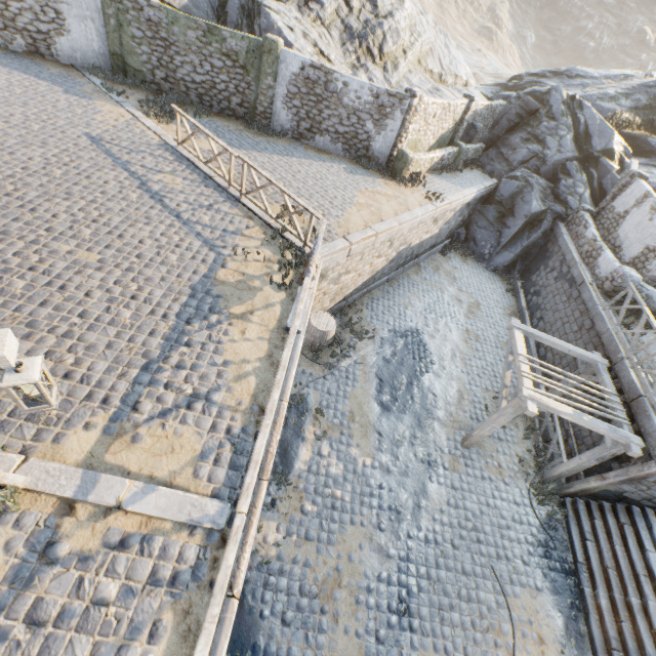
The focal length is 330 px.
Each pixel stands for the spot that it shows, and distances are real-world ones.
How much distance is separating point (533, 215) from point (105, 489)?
2099 cm

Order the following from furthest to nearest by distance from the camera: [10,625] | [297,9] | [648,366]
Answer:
[297,9], [648,366], [10,625]

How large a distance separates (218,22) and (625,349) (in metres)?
21.6

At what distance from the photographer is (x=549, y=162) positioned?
687 inches

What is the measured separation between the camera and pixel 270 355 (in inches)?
264

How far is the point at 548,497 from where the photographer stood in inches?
395

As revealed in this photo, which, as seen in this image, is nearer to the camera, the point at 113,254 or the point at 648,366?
the point at 113,254

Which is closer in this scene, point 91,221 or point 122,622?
point 122,622

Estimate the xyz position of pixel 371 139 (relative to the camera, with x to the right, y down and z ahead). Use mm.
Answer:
(1955, -8440, 14719)

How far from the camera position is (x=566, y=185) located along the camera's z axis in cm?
1748

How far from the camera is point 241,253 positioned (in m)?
8.62

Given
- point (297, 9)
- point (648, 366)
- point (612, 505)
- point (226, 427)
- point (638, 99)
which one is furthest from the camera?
point (638, 99)

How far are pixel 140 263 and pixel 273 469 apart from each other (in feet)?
19.4

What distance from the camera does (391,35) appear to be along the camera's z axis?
18766mm

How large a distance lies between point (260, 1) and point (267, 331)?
16.5m

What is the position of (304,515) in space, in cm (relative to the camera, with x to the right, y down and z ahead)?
(-56, 452, 792)

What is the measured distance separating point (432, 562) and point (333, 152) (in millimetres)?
15832

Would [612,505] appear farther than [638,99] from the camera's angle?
No

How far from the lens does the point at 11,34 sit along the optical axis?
13.0 metres

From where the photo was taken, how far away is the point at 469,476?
9797mm

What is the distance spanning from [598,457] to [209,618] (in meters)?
10.3

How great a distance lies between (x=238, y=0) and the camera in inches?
575

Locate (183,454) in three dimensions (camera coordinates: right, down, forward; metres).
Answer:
(-2.21, 1.94, 5.04)
